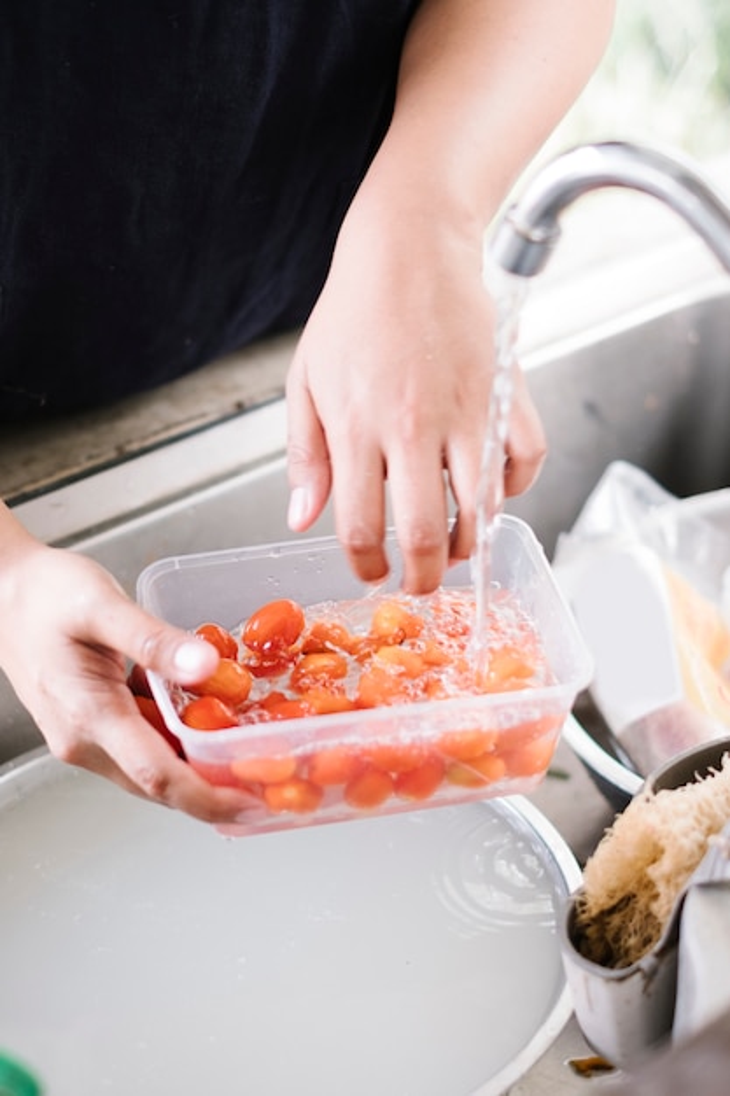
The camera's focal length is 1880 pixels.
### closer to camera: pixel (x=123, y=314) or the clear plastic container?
clear plastic container

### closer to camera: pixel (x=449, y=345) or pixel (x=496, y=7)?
pixel (x=449, y=345)

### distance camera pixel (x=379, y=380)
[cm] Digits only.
66.2

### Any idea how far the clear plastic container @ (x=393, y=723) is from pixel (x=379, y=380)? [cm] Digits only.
12.2

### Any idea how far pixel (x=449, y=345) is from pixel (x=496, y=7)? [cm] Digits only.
19.4

